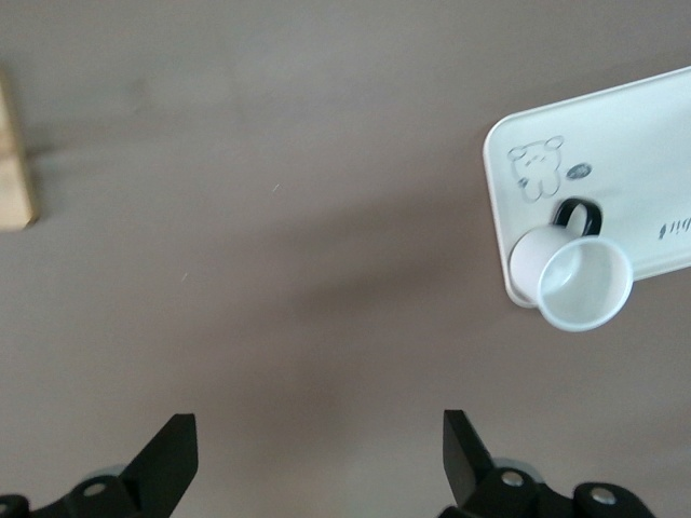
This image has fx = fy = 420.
**Does the black handle have to shift right to be in line with the gripper, which stays put?
[A] No
[B] Yes**
A

**To line up with the gripper, should the cup travel right or left across the picture?
[A] right
[B] left**
B

